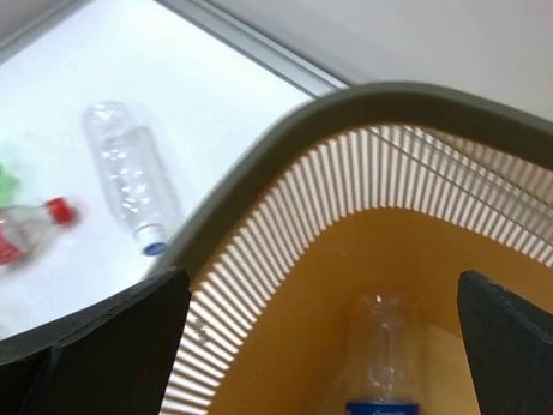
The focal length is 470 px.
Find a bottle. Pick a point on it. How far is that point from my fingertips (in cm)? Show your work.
Where the fingertips would meet: at (320, 280), depth ≈ 14.9 cm
Bottle: at (138, 187), depth ≈ 57.8 cm
Forward = object depth − fingertip depth = 57.8 − 14.9 = 42.9 cm
Right of the fingertips ≈ -24.2 cm
Down from the fingertips ≈ -5.9 cm
Straight-line distance = √(forward² + right² + down²) = √(42.9² + (-24.2)² + (-5.9)²) = 49.6 cm
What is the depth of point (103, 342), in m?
0.097
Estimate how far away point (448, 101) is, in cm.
23.5
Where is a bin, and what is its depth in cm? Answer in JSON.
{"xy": [409, 186], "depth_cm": 29.2}
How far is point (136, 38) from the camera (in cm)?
70.9
